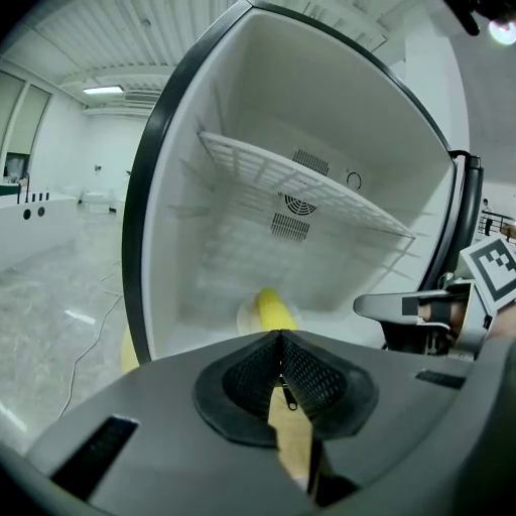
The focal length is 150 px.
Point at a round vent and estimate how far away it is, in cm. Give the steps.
Pixel: (299, 205)
Edges: (285, 202), (312, 212)
Apparent size = √((312 − 285)² + (212 − 202)²) = 29 px
Real size ≈ 6.5 cm
Depth = focal length × real size / apparent size = 150 × 6.5 / 29 = 33.6 cm
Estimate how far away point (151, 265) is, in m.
0.11
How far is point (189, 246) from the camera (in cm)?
20.5
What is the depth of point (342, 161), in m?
0.32
